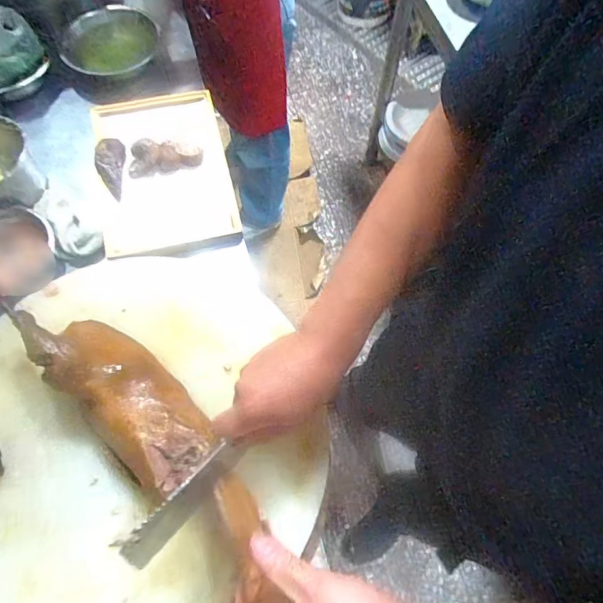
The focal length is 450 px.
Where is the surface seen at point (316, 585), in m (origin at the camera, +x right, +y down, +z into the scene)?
(0.011, 0.221, 0.346)

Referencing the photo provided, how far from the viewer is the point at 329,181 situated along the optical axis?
5.628ft

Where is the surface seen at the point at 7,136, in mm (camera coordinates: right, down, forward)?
(-521, -291, 772)

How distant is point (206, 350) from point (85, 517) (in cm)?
22.2

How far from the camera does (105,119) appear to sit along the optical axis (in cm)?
82.1

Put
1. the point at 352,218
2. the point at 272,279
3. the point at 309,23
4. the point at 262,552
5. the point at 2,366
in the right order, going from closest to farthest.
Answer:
the point at 262,552
the point at 2,366
the point at 272,279
the point at 352,218
the point at 309,23

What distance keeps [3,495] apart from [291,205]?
1315 millimetres

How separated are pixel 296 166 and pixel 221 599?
1.496m

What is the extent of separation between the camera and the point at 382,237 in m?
0.426

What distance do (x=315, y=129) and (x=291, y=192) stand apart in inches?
12.87

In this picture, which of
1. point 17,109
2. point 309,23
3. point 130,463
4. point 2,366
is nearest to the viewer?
point 130,463

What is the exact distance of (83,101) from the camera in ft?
2.950

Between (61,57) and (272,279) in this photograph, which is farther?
(272,279)

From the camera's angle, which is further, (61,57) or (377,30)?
(377,30)

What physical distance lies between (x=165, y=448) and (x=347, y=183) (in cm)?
142.9

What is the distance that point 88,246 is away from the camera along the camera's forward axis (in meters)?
0.707

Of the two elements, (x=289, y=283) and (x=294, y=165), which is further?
(x=294, y=165)

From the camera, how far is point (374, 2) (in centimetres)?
192.0

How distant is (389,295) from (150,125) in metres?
0.646

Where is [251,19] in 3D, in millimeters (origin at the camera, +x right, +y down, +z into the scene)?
(-140, -786, 1248)

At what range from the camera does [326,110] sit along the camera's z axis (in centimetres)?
183.4

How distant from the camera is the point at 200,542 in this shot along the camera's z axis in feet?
1.530

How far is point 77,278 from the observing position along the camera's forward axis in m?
0.588
